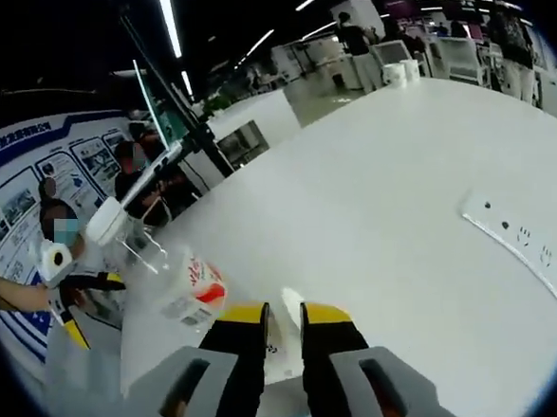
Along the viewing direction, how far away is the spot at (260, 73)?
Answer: 169.3 inches
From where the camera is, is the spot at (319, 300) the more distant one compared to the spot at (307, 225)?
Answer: no
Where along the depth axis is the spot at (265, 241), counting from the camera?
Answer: 10.7 inches
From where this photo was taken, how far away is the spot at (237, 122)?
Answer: 65.8 inches
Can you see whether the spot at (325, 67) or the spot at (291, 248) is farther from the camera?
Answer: the spot at (325, 67)
